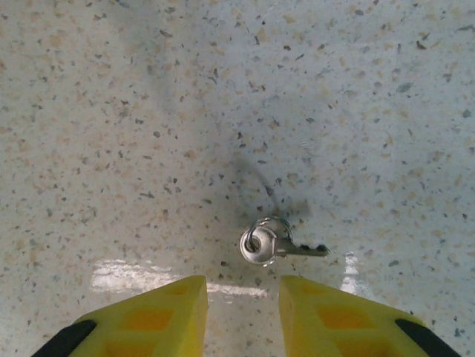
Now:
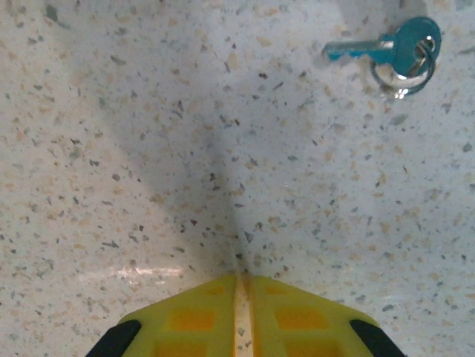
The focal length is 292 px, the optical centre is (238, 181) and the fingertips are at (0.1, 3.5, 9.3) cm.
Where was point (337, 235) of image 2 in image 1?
[348, 191]
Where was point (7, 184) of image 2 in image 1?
[64, 138]
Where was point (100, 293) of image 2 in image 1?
[134, 240]
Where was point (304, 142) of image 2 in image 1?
[321, 106]
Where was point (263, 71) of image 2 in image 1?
[287, 44]
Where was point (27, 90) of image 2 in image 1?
[89, 58]
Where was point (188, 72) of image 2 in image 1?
[223, 44]
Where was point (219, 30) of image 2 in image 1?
[251, 9]
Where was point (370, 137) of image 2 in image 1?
[379, 103]
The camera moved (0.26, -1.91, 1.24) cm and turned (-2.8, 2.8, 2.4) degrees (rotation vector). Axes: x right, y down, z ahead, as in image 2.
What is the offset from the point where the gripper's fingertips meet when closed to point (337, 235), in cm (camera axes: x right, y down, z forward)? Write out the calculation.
Match in image 1: (348, 191)
Lens distortion: small
With the camera's turn undone = (348, 191) rotated by (2.8, -2.8, -2.4) degrees = (332, 172)
Parallax in y = 172 − 235 = -63 px
Pixels from centre = 172 − 181 = -9 px
Depth = (focal length × move down − pixels from centre × move ahead) ÷ parallax = (292 × (-1.91) − (-9) × 1.24) ÷ (-63) = (-557.72 − (-11.16)) ÷ (-63) = -546.56 ÷ (-63) = 8.7 cm
Right of the camera = (x − centre x) × depth ÷ focal length = (337 − 238) × 8.7 ÷ 292 = 2.9 cm
Down from the camera = (y − centre y) × depth ÷ focal length = (235 − 181) × 8.7 ÷ 292 = 1.6 cm
From the fingertips = (right, down, depth) − fingertips = (2.9, 1.6, 8.7) − (0.1, 3.5, 9.3) = (2.8, -1.9, -0.6) cm
Would the fingertips close on that exact spot? no
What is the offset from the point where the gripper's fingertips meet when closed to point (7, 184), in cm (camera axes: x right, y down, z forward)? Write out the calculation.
Match in image 1: (64, 138)
Lens distortion: small
With the camera's turn undone = (64, 138) rotated by (2.8, -2.8, -2.4) degrees = (41, 130)
Parallax in y = 130 − 184 = -54 px
Pixels from centre = 130 − 181 = -51 px
Depth = (focal length × move down − pixels from centre × move ahead) ÷ parallax = (292 × (-1.91) − (-51) × 1.24) ÷ (-54) = (-557.72 − (-63.24)) ÷ (-54) = -494.48 ÷ (-54) = 9.2 cm
Right of the camera = (x − centre x) × depth ÷ focal length = (7 − 238) × 9.2 ÷ 292 = -7.3 cm
Down from the camera = (y − centre y) × depth ÷ focal length = (184 − 181) × 9.2 ÷ 292 = 0.1 cm
From the fingertips = (right, down, depth) − fingertips = (-7.3, 0.1, 9.2) − (0.1, 3.5, 9.3) = (-7.4, -3.4, -0.1) cm
Would the fingertips close on that exact spot? no
